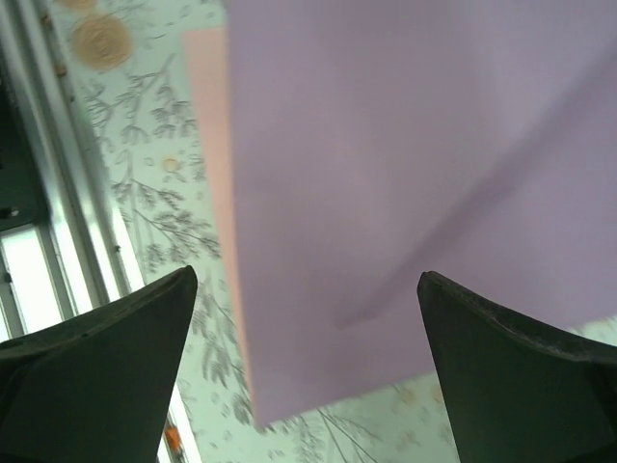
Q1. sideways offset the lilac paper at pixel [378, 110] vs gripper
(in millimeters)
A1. Estimate: 51 mm to the right.

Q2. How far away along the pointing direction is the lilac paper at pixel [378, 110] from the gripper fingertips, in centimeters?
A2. That'd be 16.8 cm.

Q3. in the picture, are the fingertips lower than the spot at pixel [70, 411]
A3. No.

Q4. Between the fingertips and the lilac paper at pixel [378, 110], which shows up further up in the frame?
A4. The lilac paper at pixel [378, 110] is further up in the frame.

